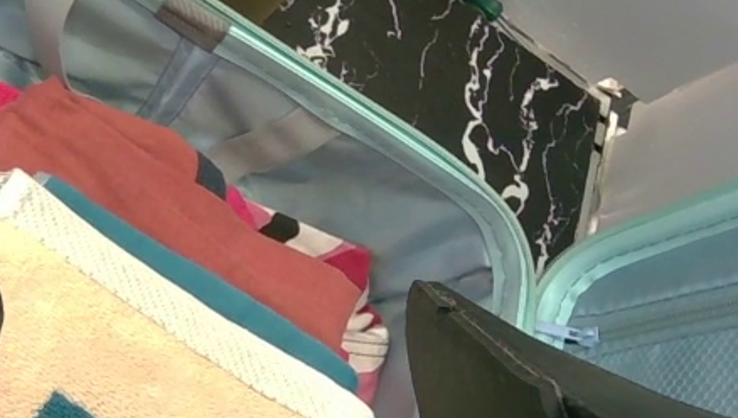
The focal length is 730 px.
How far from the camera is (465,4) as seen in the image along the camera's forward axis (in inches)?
22.89

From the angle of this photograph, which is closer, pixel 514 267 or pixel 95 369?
pixel 95 369

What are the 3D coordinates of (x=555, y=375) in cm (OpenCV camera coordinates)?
(2.3, 2.1, 9.8)

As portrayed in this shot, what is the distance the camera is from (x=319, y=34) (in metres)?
0.496

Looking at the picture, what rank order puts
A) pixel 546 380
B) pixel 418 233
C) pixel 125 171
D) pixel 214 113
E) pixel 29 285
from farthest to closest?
pixel 418 233 > pixel 214 113 > pixel 125 171 > pixel 29 285 > pixel 546 380

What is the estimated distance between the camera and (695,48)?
0.608m

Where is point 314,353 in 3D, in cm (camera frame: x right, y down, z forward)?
(-2.2, 5.4, 27.7)

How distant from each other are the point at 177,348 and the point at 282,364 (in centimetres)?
4.1

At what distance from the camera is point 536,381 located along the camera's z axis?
9.5cm

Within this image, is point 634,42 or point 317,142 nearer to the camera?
point 317,142

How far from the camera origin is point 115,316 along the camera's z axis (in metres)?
0.227

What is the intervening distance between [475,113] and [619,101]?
165 mm

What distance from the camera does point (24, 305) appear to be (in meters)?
0.209

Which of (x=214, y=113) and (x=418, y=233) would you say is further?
(x=418, y=233)

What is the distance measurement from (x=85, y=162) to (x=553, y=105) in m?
0.417

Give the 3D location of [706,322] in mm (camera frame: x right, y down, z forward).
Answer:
(142, 49, 342)

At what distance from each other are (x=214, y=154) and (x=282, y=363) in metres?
0.149

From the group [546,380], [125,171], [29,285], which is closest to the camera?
[546,380]

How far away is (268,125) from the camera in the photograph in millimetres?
355

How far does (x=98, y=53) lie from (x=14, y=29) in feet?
0.150

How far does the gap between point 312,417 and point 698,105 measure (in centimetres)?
47.5

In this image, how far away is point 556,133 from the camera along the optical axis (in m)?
0.596

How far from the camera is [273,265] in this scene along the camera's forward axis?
326mm
